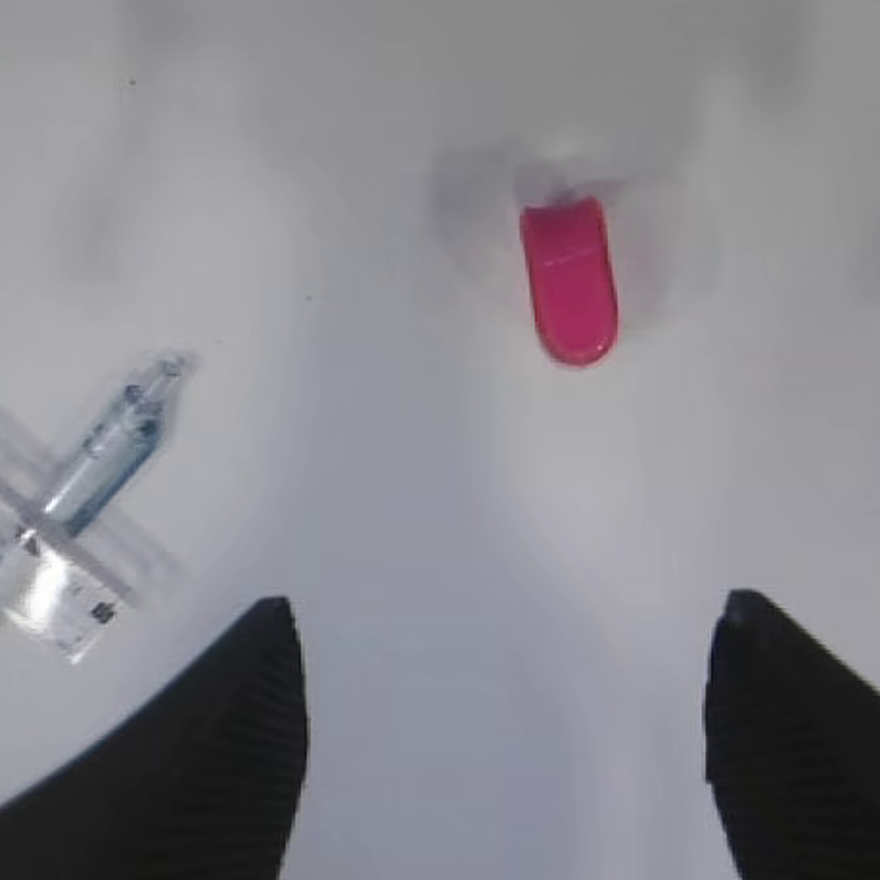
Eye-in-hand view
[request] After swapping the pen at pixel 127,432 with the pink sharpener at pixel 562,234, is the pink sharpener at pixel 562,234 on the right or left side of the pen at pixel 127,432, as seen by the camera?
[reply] left
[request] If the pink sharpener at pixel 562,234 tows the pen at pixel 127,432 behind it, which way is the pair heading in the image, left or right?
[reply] right
